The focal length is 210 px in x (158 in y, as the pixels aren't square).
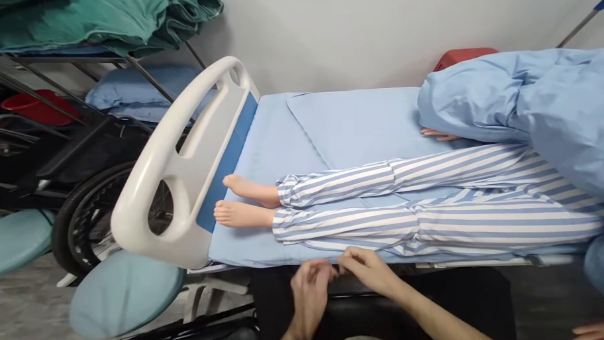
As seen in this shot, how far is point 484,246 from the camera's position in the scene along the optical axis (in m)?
0.420

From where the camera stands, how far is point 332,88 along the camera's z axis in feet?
4.529

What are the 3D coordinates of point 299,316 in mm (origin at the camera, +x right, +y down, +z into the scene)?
(-3, 301, 329)

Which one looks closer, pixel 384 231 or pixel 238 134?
pixel 384 231

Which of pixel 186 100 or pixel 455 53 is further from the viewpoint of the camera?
pixel 455 53

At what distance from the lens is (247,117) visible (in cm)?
84.5

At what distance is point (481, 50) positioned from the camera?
0.950 meters

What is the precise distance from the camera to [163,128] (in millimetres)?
469

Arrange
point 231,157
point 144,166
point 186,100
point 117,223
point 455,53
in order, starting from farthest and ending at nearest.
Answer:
point 455,53, point 231,157, point 186,100, point 144,166, point 117,223

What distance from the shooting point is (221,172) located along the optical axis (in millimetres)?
646

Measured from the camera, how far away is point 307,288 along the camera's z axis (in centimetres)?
34.1

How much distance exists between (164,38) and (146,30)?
0.200 m

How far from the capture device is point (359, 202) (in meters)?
0.569

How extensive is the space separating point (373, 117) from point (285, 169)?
0.445 metres

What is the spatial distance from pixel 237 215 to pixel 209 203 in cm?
15.5

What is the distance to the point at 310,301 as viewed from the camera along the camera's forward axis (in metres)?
0.327

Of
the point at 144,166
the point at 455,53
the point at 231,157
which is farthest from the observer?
the point at 455,53

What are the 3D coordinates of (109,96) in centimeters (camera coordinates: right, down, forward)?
(-103.8, -53.1, 125.4)

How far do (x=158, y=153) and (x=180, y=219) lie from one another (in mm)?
195

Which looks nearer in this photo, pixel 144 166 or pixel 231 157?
pixel 144 166

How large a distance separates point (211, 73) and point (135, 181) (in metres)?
0.446

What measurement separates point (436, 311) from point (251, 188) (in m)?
0.454

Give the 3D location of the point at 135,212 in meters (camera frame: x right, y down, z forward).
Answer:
(-0.279, 0.095, 0.388)
